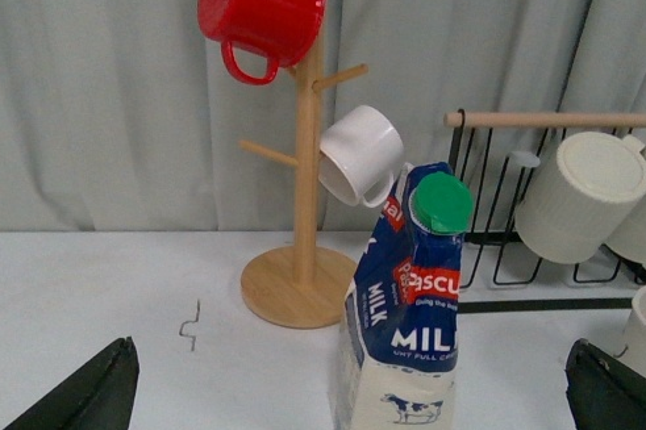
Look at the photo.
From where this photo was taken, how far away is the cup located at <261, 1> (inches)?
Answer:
About 13.8 in
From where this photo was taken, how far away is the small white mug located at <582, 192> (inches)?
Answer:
About 16.4 in
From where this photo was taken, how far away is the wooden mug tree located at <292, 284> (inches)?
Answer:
About 20.7 in
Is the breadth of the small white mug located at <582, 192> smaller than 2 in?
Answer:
Nope
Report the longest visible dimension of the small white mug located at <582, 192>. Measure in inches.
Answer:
About 5.1 in
